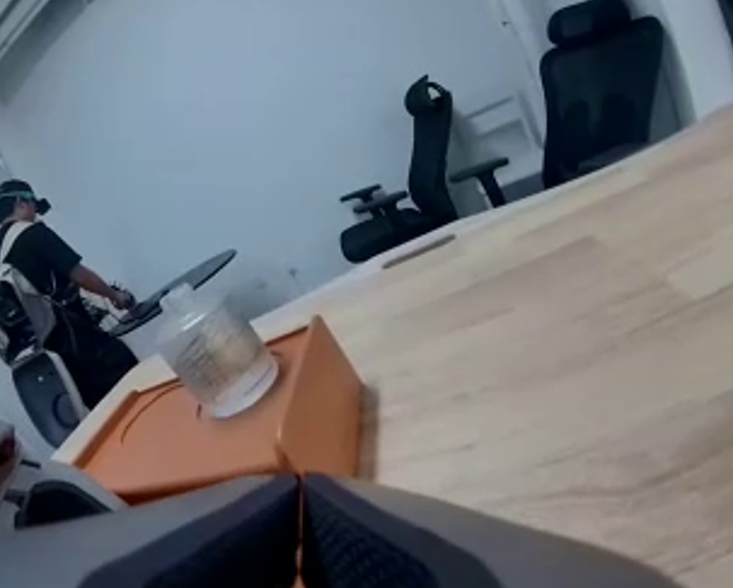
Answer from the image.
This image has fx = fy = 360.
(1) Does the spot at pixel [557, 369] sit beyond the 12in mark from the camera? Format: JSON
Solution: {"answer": false}
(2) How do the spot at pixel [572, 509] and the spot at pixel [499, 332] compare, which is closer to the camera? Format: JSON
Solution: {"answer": "spot at pixel [572, 509]"}
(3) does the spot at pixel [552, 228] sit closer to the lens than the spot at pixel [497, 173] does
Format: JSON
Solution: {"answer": true}
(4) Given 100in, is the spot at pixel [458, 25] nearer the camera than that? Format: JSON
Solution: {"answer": true}
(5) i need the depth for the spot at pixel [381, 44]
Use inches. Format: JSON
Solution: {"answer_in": 67.8}
